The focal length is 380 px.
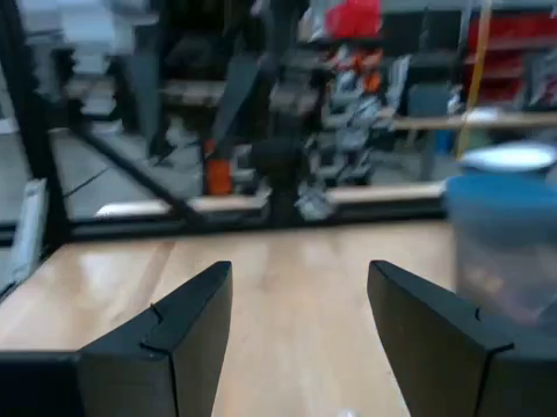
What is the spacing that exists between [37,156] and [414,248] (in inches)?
21.77

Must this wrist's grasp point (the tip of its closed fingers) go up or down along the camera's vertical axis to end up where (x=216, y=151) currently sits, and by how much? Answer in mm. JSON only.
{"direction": "up", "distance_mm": 52}

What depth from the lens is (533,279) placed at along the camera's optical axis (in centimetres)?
43.4

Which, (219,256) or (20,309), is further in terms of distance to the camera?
(219,256)

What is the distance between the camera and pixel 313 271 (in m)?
0.478

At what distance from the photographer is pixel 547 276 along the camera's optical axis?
43.7 centimetres

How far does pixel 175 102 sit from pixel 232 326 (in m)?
0.232

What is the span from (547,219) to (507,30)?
15.568 feet

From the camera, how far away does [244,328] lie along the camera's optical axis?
1.237 ft

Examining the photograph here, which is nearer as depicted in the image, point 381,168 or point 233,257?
point 233,257

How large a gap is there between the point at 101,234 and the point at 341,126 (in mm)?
1768

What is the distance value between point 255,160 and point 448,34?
15.282ft

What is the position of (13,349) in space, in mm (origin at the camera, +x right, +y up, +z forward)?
(-262, -139, 354)

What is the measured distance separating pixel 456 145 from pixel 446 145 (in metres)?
0.106

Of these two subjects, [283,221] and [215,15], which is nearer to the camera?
[215,15]

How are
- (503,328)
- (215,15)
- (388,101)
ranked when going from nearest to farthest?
1. (503,328)
2. (215,15)
3. (388,101)

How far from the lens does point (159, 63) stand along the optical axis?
0.244 meters

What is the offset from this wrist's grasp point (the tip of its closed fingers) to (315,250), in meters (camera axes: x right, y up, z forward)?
(0.045, -0.041, 0.422)

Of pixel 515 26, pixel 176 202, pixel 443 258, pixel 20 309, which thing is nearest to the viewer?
pixel 20 309

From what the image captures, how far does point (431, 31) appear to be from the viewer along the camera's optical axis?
4307 mm

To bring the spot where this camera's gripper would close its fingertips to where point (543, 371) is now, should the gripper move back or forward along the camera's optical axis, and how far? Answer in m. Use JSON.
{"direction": "back", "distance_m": 0.061}

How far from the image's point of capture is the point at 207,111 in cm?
26.2

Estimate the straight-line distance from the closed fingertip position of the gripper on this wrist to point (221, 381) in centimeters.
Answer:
24.7

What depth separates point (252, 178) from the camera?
582 millimetres

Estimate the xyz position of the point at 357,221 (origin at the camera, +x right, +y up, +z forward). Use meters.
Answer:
(0.126, -0.022, 0.605)

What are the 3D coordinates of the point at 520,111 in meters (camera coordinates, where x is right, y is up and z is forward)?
(1.377, 0.552, 2.178)

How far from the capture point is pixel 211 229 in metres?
0.590
